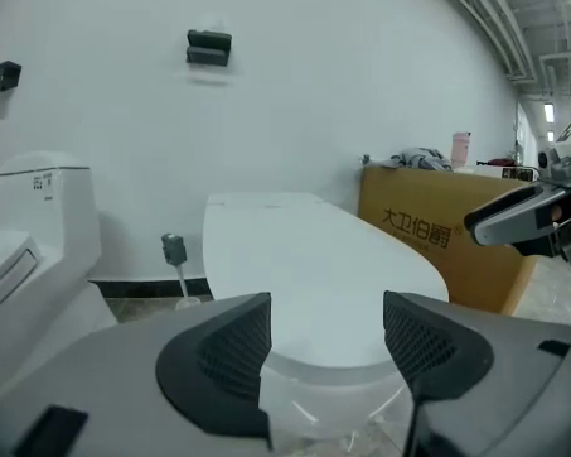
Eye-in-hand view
At which pixel can you see a plain white wall, and how far away, in meters? x=333, y=71, 0.729 m
How far is point x=497, y=244 from where the picture was taken? 0.110 m
Give the pixel coordinates of a small dark bracket. x=208, y=48
